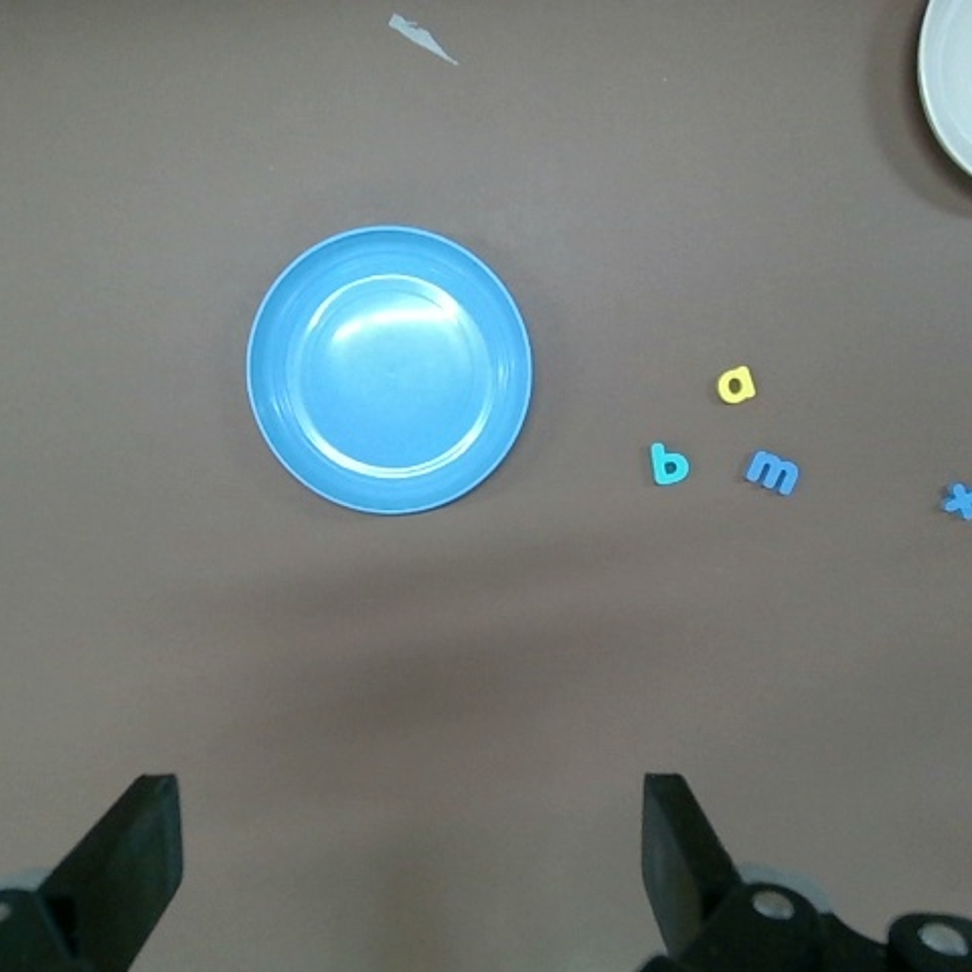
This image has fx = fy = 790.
Input: Looking at this photo, what's the depth of the blue plate?
1. 56.2 centimeters 2. 84.4 centimeters 3. 126.7 centimeters
Output: 1
Input: Let me know whether the blue plate exceeds 8.6 centimeters in width.
1. Yes 2. No
Output: 1
